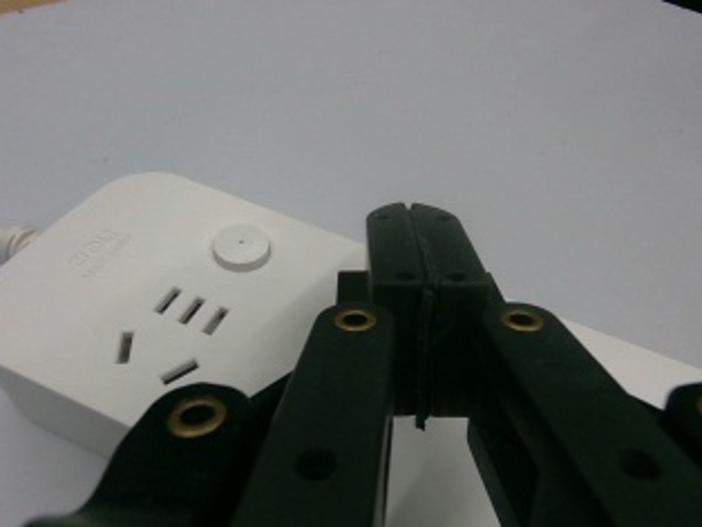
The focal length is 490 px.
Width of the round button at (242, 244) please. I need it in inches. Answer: 0.5 in
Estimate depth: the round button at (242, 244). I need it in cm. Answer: 12.5 cm
